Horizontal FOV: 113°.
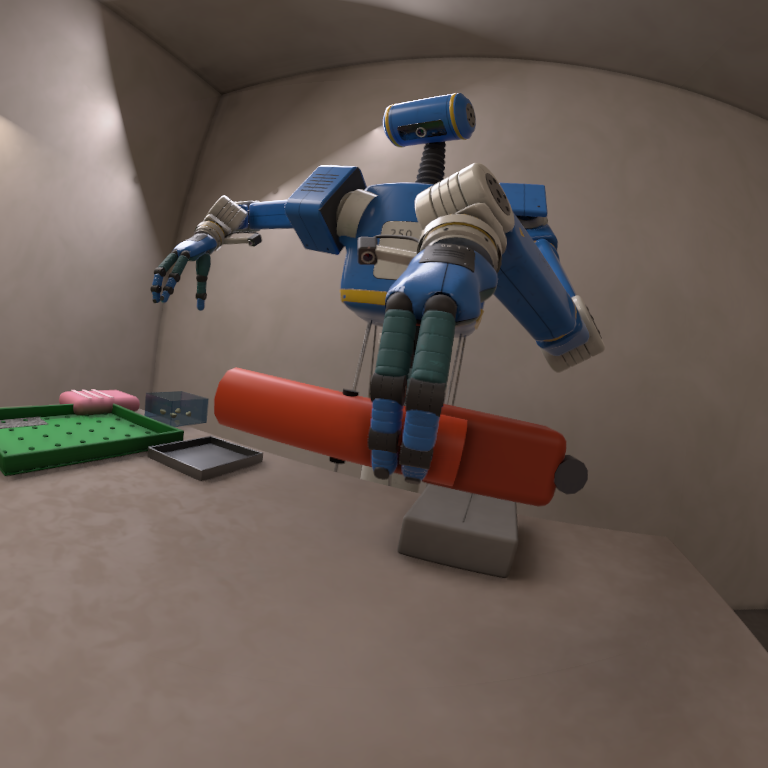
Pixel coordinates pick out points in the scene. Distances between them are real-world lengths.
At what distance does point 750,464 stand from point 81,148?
359.1 cm

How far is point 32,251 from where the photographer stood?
122.8 cm

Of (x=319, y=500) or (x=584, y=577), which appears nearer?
(x=584, y=577)

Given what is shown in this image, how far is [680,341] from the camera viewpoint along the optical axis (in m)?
1.308

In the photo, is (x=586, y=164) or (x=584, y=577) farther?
(x=586, y=164)

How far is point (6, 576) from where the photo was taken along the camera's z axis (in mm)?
179

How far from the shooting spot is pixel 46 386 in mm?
1448

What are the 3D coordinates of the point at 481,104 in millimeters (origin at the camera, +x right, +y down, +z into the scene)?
(485, -1390, 1539)

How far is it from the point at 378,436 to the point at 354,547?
0.276 metres

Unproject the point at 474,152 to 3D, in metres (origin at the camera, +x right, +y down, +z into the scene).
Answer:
(0.424, -1.085, 1.562)

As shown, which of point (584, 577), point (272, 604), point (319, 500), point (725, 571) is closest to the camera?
point (272, 604)

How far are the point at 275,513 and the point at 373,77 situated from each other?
89.14 inches

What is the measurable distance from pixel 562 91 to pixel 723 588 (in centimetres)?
259.9

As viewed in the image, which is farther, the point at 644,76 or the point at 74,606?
the point at 644,76

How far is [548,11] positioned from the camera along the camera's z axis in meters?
1.061

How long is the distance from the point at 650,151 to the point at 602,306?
861mm

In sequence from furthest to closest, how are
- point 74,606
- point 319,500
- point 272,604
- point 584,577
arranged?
point 319,500
point 584,577
point 272,604
point 74,606

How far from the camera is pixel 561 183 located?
56.99 inches

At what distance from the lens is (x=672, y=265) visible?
4.283 feet

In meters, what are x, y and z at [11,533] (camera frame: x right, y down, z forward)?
(-0.362, 0.145, 0.232)

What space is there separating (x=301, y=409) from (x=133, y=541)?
0.876 ft

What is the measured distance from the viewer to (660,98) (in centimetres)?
123.9

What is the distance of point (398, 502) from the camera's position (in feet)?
1.906
